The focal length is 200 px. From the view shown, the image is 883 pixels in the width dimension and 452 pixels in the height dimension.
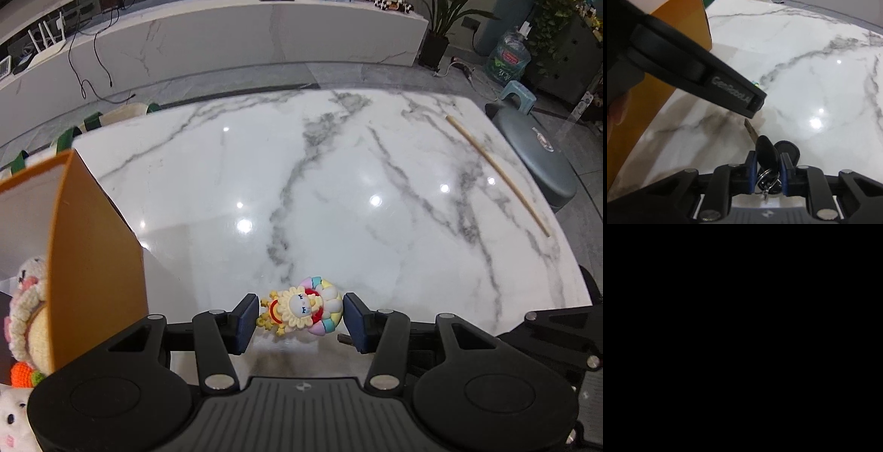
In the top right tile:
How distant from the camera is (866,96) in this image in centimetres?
23.1

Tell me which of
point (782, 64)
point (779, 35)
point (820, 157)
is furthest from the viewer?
point (779, 35)

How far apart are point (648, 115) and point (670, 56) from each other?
0.20 m

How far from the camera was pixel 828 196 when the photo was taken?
6.5 cm

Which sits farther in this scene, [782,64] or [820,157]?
[782,64]

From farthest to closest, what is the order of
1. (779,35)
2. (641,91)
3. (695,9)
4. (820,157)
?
(779,35), (695,9), (641,91), (820,157)

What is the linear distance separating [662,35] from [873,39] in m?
0.36

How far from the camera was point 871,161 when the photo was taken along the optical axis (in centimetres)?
18.4

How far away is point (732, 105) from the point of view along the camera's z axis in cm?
9.7

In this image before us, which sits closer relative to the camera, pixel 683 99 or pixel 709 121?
pixel 709 121

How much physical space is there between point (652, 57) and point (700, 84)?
2.5 cm

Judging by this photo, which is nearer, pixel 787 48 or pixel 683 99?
pixel 683 99

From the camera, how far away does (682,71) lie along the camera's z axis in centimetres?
7.7

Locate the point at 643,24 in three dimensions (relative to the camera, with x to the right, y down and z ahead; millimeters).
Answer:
(-41, -34, 67)

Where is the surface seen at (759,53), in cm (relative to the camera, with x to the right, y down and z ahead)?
(2.2, -8.9, 29.6)

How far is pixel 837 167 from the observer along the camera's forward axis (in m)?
0.19

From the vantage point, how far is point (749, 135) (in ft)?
0.73

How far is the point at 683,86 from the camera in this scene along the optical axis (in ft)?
0.26

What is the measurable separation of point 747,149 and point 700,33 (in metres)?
0.18

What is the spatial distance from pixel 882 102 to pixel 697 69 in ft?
0.81

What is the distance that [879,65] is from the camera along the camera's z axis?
258 millimetres

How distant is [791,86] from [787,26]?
0.14 m

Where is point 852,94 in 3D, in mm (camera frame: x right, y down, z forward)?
(140, -23, 236)
